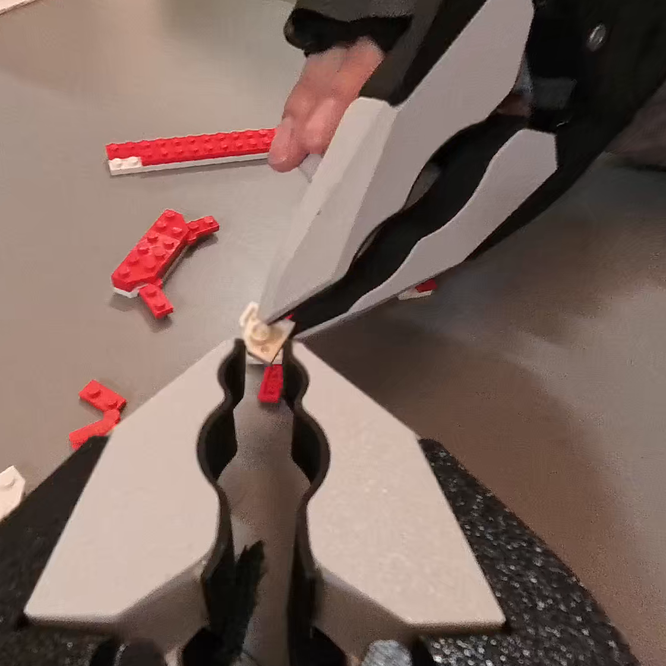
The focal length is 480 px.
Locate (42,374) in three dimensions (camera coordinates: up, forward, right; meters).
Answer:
(-0.017, 0.166, -0.112)

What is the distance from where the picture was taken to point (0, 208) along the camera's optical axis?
0.214 m

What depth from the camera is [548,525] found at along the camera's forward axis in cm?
17.4

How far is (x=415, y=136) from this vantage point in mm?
136

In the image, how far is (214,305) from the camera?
0.205 meters

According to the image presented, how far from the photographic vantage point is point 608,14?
0.492ft

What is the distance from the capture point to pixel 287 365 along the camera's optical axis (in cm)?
12.3

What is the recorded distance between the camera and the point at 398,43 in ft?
0.431

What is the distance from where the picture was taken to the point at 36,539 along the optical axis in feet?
0.208

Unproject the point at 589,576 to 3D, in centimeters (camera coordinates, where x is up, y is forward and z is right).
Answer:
(-8.4, 16.5, 8.2)

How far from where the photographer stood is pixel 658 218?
307 millimetres

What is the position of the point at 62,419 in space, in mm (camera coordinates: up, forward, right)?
(-32, 157, -99)

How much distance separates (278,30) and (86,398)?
32.2 cm
